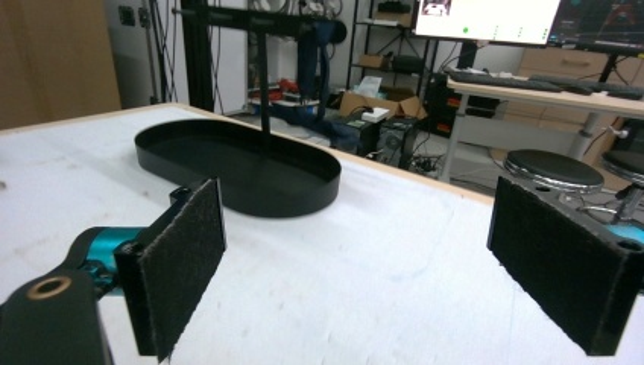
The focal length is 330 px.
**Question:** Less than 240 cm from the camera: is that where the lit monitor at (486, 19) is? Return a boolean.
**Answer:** true

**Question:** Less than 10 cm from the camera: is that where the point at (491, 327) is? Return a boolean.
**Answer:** false

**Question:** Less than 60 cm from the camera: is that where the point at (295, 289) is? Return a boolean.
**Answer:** true

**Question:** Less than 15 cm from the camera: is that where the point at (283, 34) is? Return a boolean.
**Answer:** false

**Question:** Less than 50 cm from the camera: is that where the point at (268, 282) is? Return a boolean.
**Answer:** true

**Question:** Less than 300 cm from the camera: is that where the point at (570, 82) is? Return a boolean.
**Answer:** true

